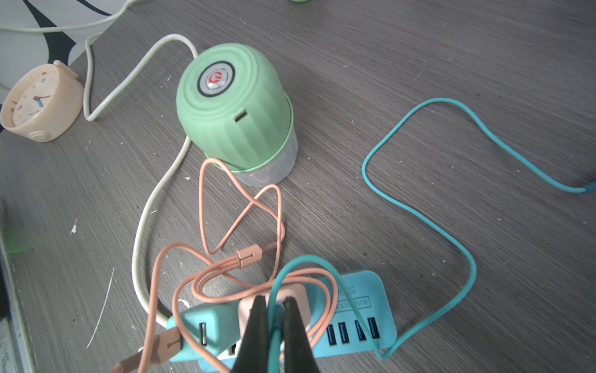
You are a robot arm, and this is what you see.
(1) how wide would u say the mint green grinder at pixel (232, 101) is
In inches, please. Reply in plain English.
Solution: 3.0 in wide.
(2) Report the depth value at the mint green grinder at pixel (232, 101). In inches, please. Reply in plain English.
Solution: It's 5.3 in away.
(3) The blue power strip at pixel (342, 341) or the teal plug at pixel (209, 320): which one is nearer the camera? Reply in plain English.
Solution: the teal plug
